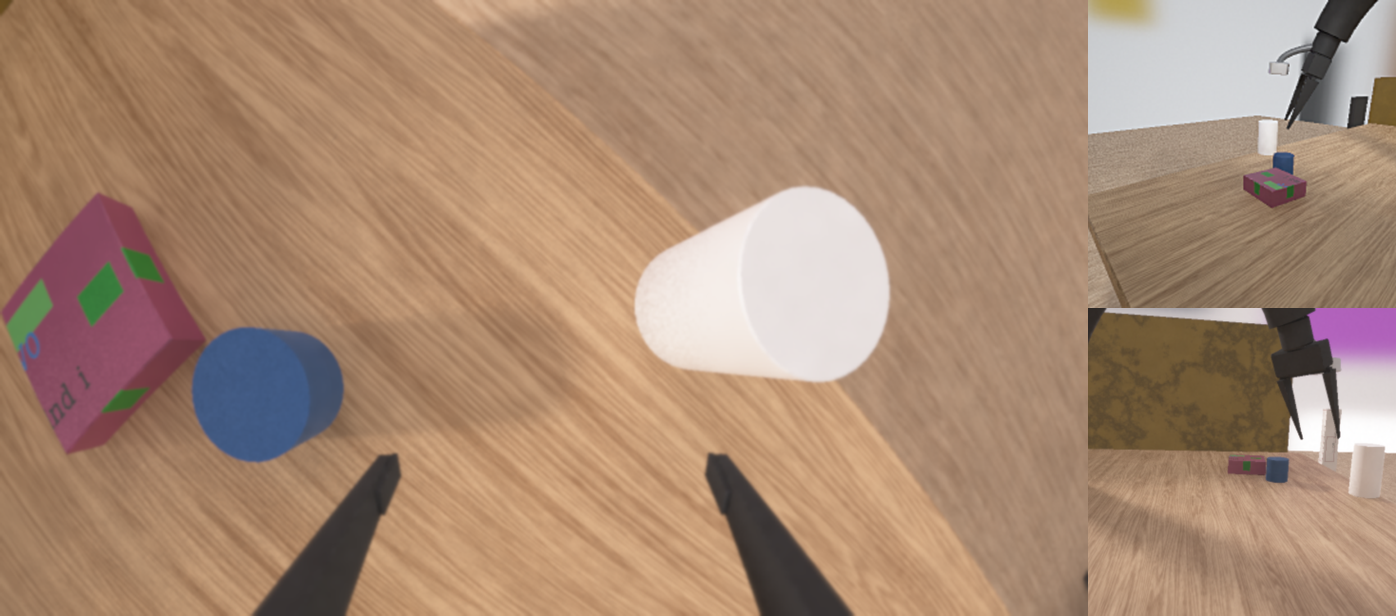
Query: Depth estimate for the cylinder at (266, 391), please.
A) 7.1 cm
B) 14.7 cm
C) 3.4 cm
D) 1.6 cm
Result: B)
Query: What's the camera depth reading for the box at (99, 325)?
A) 3.2 cm
B) 7.0 cm
C) 33.1 cm
D) 15.3 cm
Result: D)
Query: Depth ordering question: point (219, 517) in front of point (1059, 362) relative to the camera?
A) Yes
B) No
Result: A)
Query: Tell me the distance between the camera and point (1008, 32).
A) 237.3 cm
B) 112.4 cm
Result: B)
Query: Tell me how far into the scene point (1008, 451) sits, measured from the camera.
A) 98.7 cm
B) 16.6 cm
C) 30.0 cm
D) 54.4 cm
Result: A)
Query: I want to know how far point (518, 17) is from the camera.
A) 89.1 cm
B) 20.7 cm
C) 43.0 cm
Result: A)
Query: how far away is the box at (99, 325) from point (995, 230)
A) 161.9 cm
B) 103.2 cm
Result: A)
Query: depth from camera for point (342, 451)
A) 9.2 cm
B) 19.0 cm
Result: B)
